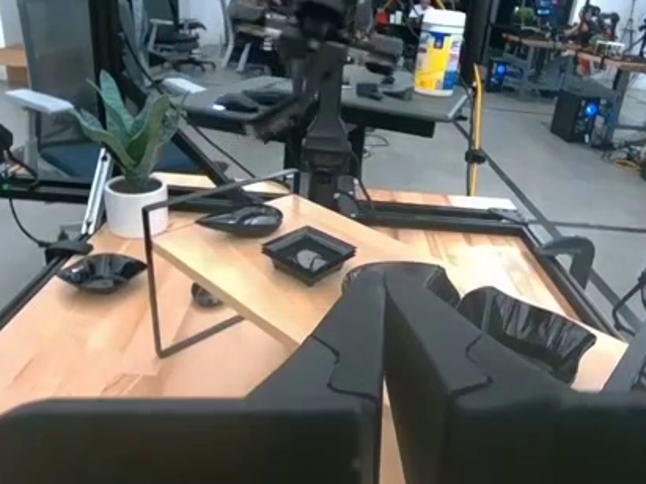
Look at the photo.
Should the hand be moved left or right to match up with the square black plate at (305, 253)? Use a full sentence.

With respect to the fingers, the square black plate at (305, 253) is located on the left.

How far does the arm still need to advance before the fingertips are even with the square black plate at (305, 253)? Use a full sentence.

The axial distance from the jaws to the square black plate at (305, 253) is 318mm.

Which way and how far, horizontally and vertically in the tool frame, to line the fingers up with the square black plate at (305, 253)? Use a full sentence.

To line the gripper up with the square black plate at (305, 253) in its own frame, it should move 38mm to the left and 147mm down.

